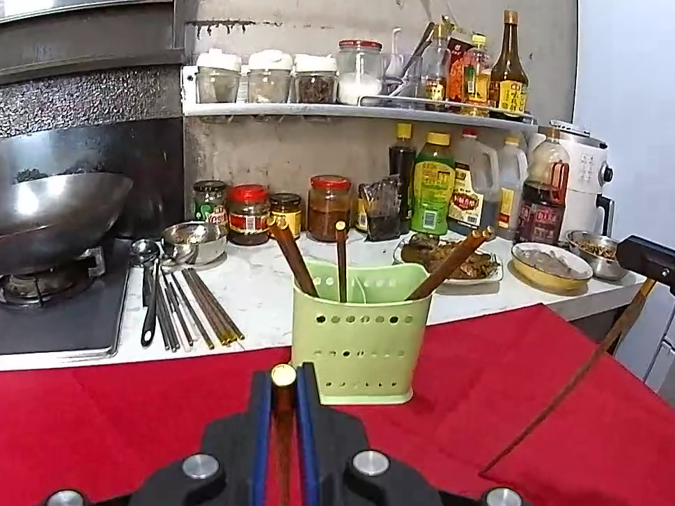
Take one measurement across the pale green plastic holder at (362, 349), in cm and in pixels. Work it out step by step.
True size ≈ 15.1 cm
Edges: (356, 403), (364, 267)
Size in the image = √((364 − 356)² + (403 − 267)²) = 136 px
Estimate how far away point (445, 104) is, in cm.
79.4
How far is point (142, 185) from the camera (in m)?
0.837
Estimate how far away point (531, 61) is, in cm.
90.6
